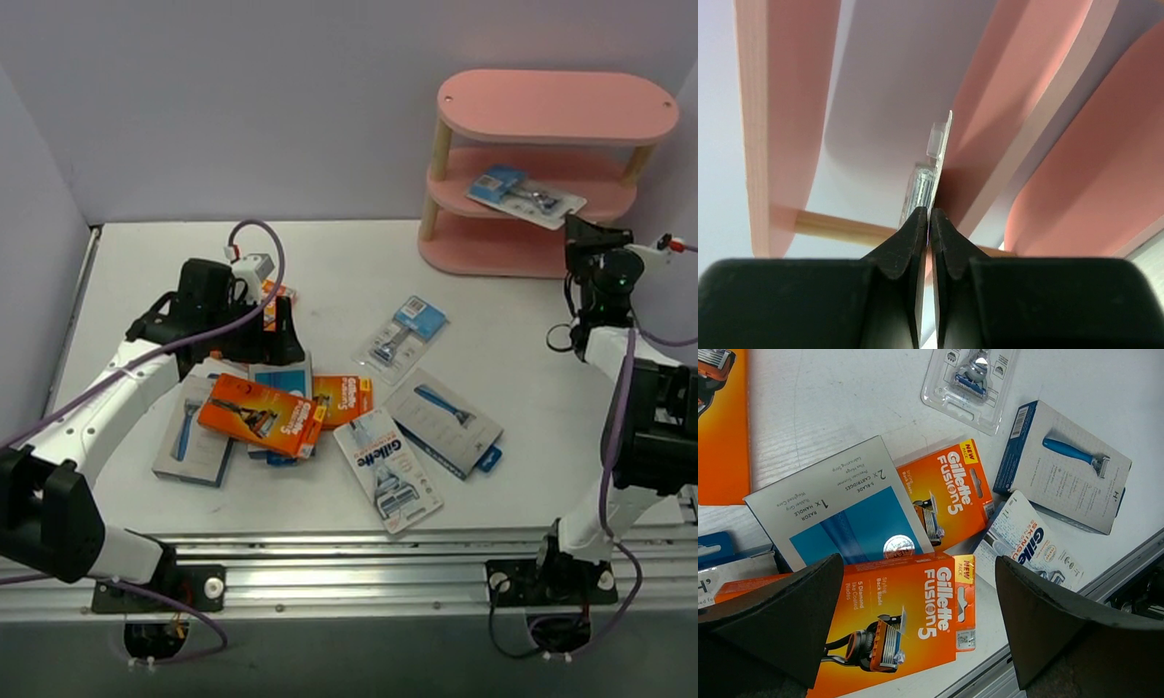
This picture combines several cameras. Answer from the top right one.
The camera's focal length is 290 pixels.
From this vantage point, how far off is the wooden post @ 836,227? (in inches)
It's 14.5 in away.

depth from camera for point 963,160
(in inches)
10.8 in from the camera.

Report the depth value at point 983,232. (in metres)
Looks like 0.536 m.

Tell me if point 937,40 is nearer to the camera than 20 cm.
no

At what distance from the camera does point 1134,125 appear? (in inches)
It's roughly 11.6 in from the lens.

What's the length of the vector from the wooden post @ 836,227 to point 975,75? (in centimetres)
Around 25.0 cm.

